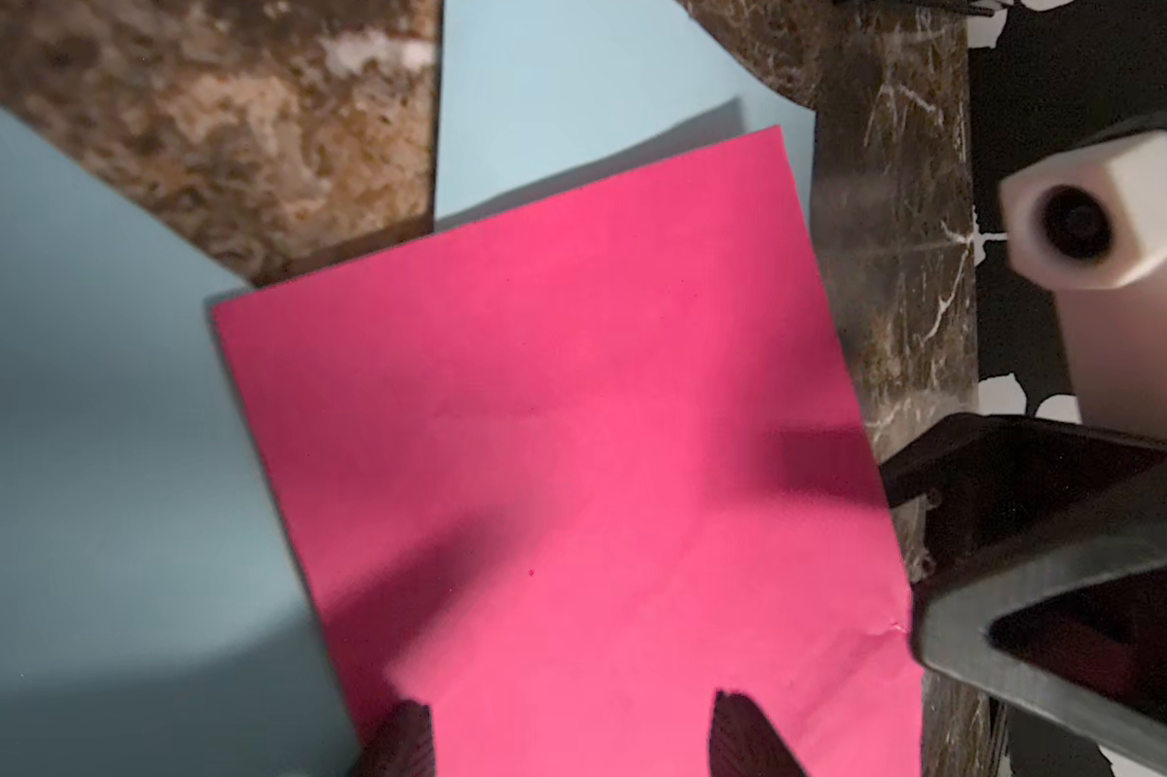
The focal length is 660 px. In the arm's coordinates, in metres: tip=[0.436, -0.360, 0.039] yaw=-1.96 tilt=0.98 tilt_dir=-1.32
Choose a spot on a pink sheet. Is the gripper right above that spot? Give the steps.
Pink sheet: at (555, 474)
Spot straight below the gripper: (491, 693)
Gap right in the picture ≈ 0.014 m
Gap up in the picture ≈ 0.032 m
Picture right, in the arm's axes = (cos(yaw), sin(yaw)) = (cos(-1.96), sin(-1.96)) = (-0.379, -0.925)
Picture up, in the arm's axes = (-sin(yaw), cos(yaw)) = (0.925, -0.379)
Move = gap right × picture right + gap up × picture up = 0.014 × (-0.379, -0.925) + 0.032 × (0.925, -0.379) = (0.024, -0.025) m
New position = tip + move = (0.436, -0.360) + (0.024, -0.025) = (0.460, -0.385) m
Distance to move = √(0.024² + (-0.025)²) = 0.035 m
Lined up (within 0.02 m)? 0.035 ≥ 0.02, so no
